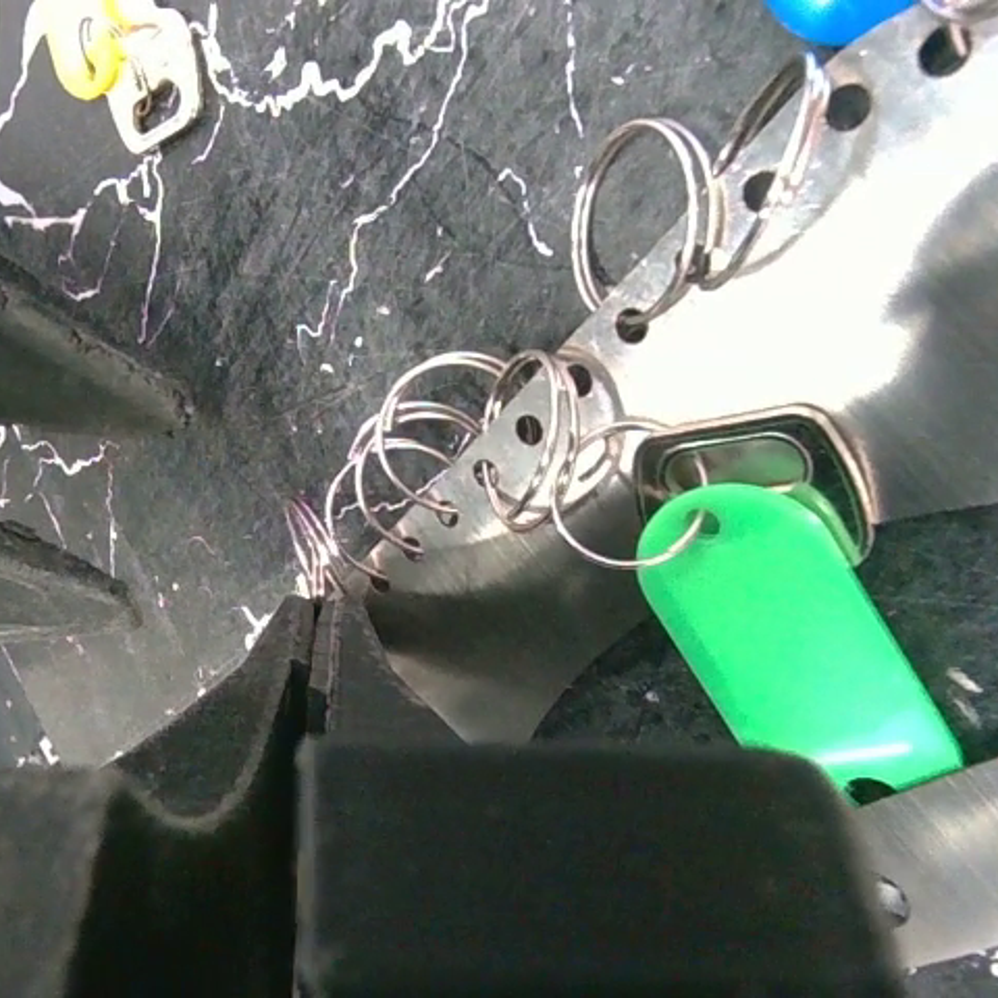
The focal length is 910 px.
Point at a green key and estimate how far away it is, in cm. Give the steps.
Position in the image: (757, 601)
Edges: (702, 486), (860, 779)
Span in pixels = sqrt((860 - 702)**2 + (779 - 486)**2) = 333 px
Physical span ~ 3.9 cm
Depth = focal length * physical span / span in pixels = 910 * 3.9 / 333 = 10.7 cm
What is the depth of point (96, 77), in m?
0.169
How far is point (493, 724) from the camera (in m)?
0.147
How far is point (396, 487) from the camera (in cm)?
14.9
